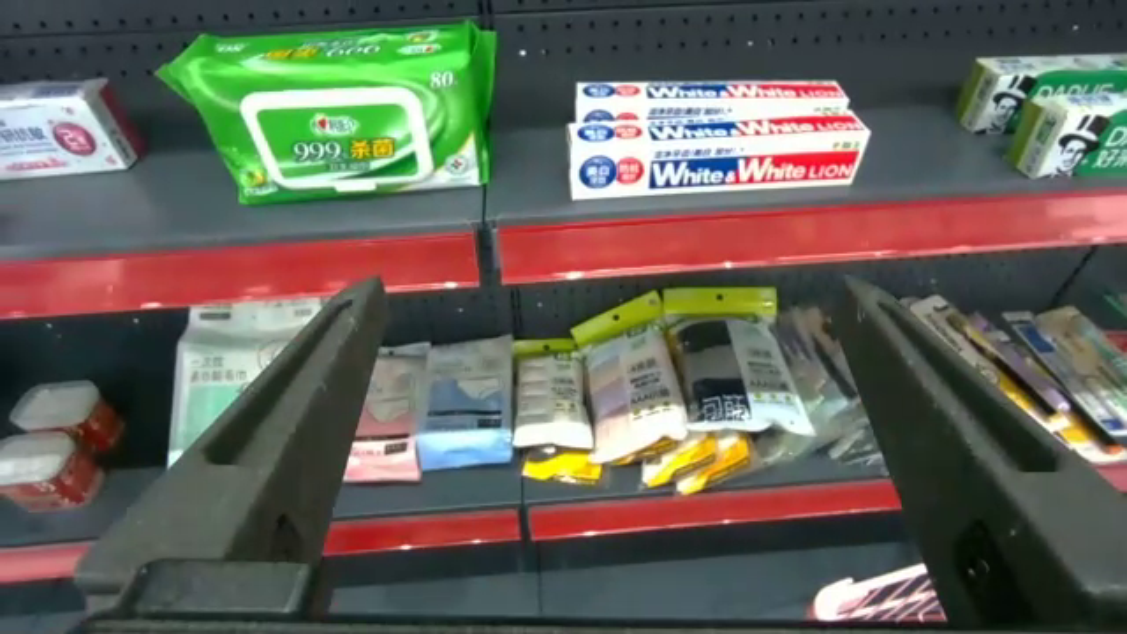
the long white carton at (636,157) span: 20 centimeters.
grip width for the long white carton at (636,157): 5 centimeters.
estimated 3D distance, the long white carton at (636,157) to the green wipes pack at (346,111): 19 centimeters.
